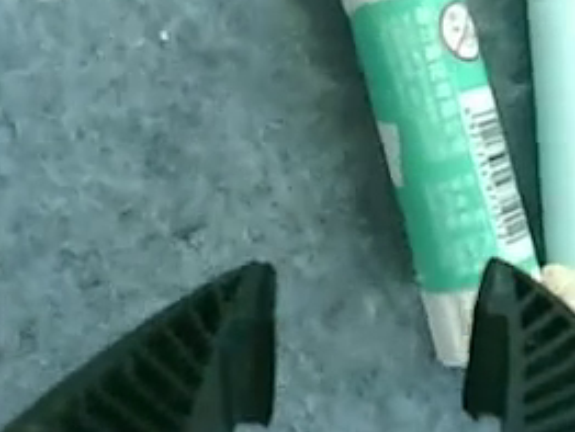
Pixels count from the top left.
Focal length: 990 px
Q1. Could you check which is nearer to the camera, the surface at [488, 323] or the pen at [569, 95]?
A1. The surface at [488, 323] sits closer.

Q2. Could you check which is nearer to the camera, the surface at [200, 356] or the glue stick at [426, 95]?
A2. The surface at [200, 356] sits closer.

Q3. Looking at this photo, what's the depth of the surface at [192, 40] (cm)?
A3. I'd estimate 16.9 cm.

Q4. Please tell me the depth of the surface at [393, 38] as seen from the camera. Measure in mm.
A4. It's about 147 mm away.

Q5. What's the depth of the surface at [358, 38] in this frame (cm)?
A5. 15.3 cm.

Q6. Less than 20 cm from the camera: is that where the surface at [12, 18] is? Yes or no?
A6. yes

